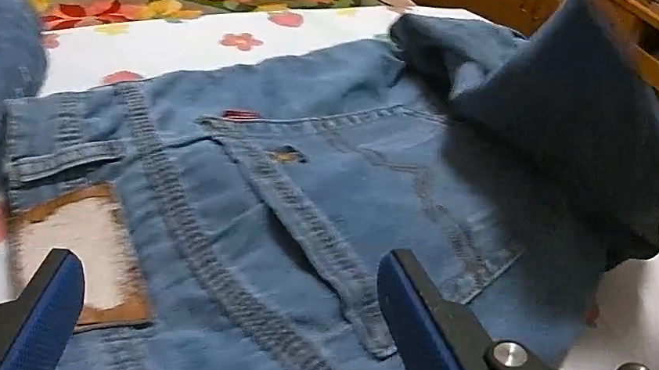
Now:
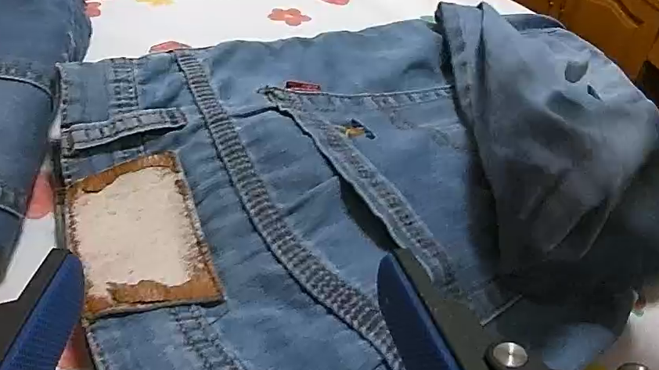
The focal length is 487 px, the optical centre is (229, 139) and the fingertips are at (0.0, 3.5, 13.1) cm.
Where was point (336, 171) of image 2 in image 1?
[262, 198]
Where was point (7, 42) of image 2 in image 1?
out of view
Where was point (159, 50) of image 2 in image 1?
[107, 82]
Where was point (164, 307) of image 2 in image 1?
[97, 328]
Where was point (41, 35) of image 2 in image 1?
out of view
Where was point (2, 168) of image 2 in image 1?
out of view
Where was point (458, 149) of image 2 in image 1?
[394, 169]
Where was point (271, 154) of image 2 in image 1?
[202, 183]
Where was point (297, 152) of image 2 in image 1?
[226, 180]
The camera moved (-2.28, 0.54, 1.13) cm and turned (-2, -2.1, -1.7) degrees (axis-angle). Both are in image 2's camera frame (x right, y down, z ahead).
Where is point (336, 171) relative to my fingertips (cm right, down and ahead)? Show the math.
In image 1: (262, 198)
Lens distortion: small
With the camera's turn undone = (262, 198) rotated by (2, 2.1, 1.7) degrees = (278, 182)
Shift in x = 278 − 336 = -58 px
Pixels from centre = 278 − 229 = 49 px
Depth = (focal length × move right − pixels from centre × move ahead) / shift = (487 × (-2.28) − 49 × 1.13) / (-58) = (-1110.36 − 55.37) / (-58) = -1165.73 / (-58) = 20.1 cm
Right of the camera ≈ 4.6 cm
Down from the camera ≈ 1.3 cm
Offset = (right, down, depth) − fingertips = (4.6, 1.3, 20.1) − (0.0, 3.5, 13.1) = (4.6, -2.2, 7.0) cm
Would closing now pinch that exact spot? no
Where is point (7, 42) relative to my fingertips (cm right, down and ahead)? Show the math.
In image 1: out of view, so can't triangulate
Depth ≈ 24.3 cm
Right of the camera ≈ -12.1 cm
Down from the camera ≈ -5.3 cm
Offset = (right, down, depth) − fingertips = (-12.1, -5.3, 24.3) − (0.0, 3.5, 13.1) = (-12.1, -8.8, 11.2) cm
Would closing now pinch that exact spot? no
